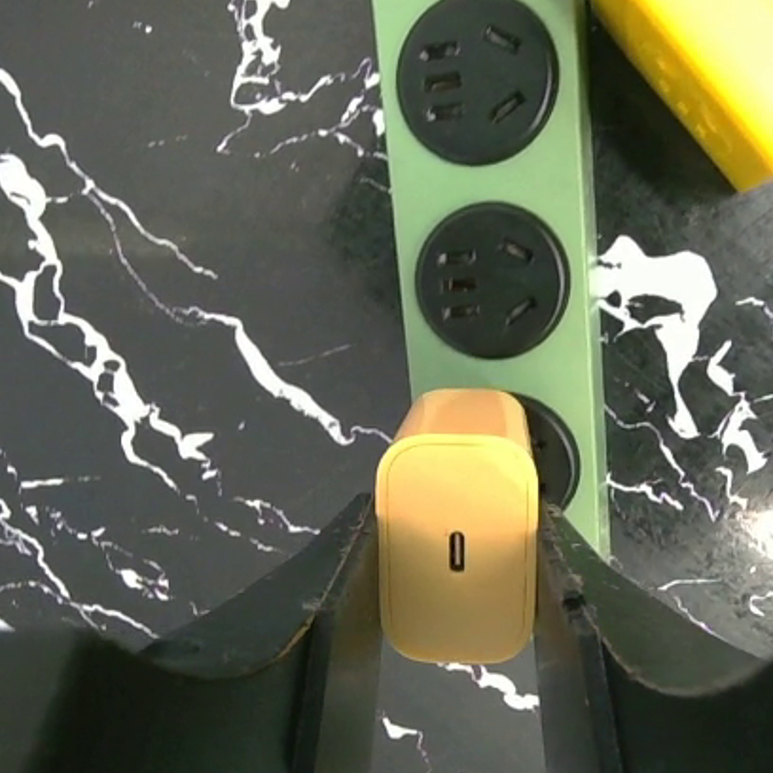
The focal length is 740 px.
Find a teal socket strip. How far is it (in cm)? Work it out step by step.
Position in the image: (542, 180)
Opposite edges: (398, 266), (595, 257)
Size in pixels = √((595 - 398)² + (266 - 257)²) = 197 px
Physical size ≈ 4.7 cm
Distance = focal length · physical size / size in pixels = 740 · 4.7 / 197 = 17.7 cm
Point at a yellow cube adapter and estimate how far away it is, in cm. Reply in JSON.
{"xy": [459, 503], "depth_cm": 12.6}
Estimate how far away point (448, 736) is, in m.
0.241
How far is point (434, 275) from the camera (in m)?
0.174
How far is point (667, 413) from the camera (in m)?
0.201
